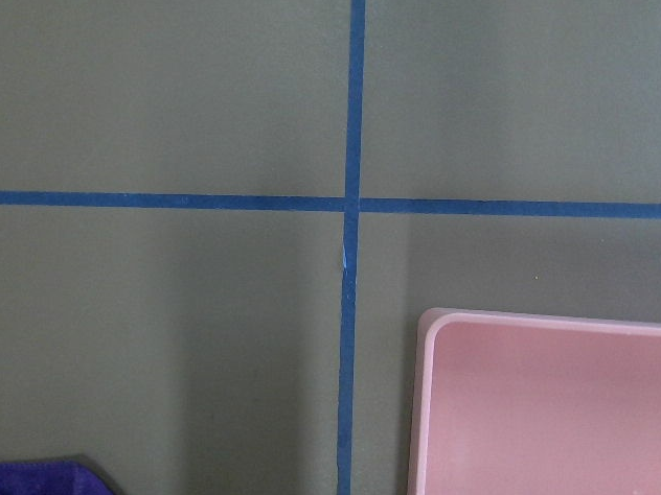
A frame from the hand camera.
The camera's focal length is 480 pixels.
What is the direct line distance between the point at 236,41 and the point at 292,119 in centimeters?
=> 6.9 centimetres.
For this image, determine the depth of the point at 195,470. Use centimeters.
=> 34.6 centimetres.
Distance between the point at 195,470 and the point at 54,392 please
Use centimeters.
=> 11.8 centimetres.
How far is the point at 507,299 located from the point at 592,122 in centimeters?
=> 13.3 centimetres.
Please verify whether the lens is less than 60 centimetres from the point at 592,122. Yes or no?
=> Yes.
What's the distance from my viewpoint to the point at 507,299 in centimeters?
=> 33.1 centimetres.
